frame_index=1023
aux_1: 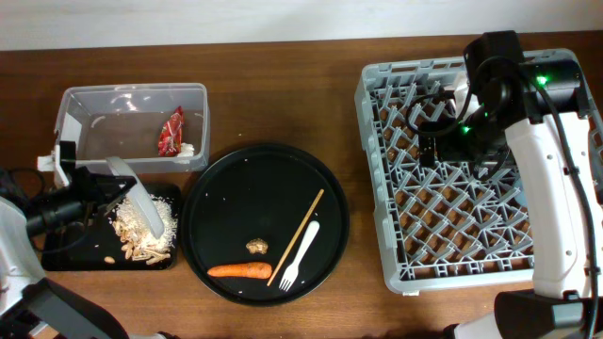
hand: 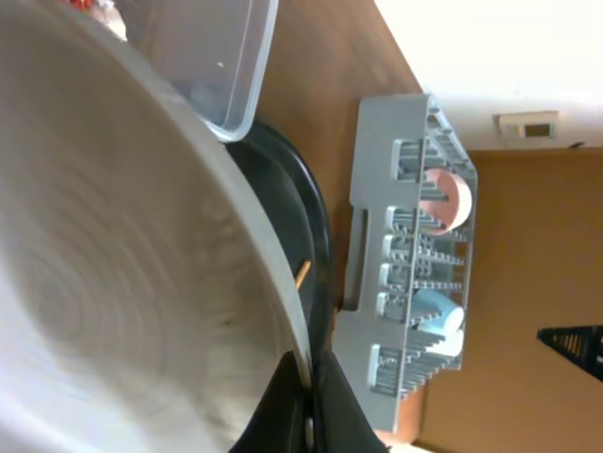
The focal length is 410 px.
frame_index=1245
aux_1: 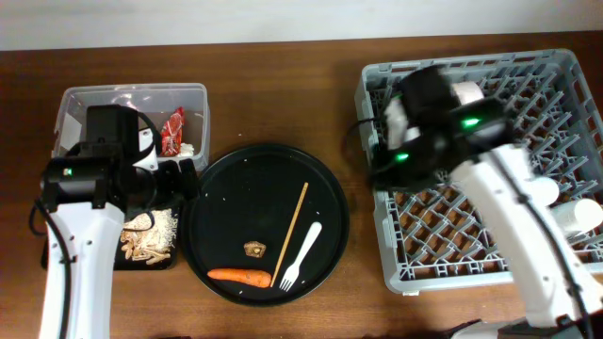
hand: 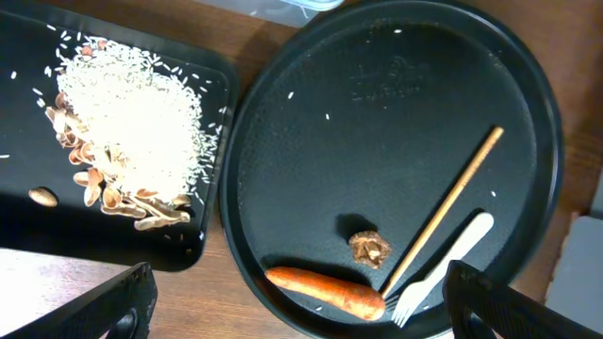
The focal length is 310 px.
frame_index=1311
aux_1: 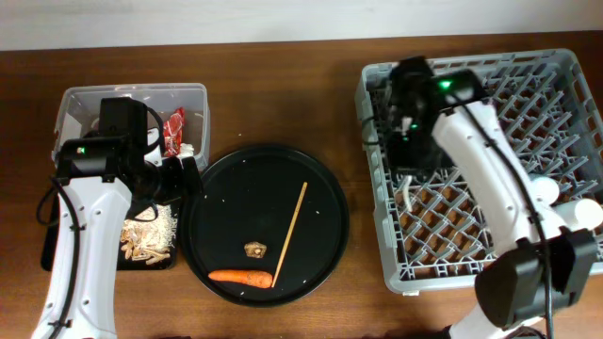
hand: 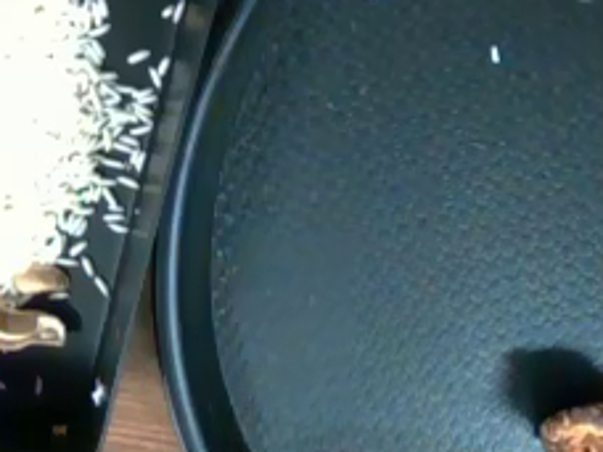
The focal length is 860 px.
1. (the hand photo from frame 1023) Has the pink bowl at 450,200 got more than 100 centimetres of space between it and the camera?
no
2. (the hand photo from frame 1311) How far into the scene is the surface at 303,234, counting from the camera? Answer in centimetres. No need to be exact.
around 28 centimetres
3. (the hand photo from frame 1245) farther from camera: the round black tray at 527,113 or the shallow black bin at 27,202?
the round black tray
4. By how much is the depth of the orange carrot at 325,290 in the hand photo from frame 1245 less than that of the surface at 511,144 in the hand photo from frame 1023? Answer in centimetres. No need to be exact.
74 centimetres
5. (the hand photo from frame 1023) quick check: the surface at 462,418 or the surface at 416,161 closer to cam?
the surface at 416,161
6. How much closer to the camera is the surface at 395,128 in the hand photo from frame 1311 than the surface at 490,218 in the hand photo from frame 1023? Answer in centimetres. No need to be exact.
79 centimetres
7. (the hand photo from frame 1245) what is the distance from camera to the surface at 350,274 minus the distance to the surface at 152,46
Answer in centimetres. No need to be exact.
around 8 centimetres
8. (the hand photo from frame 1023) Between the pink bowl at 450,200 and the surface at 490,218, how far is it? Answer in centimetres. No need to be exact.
around 40 centimetres
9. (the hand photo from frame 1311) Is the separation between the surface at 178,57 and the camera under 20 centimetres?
no
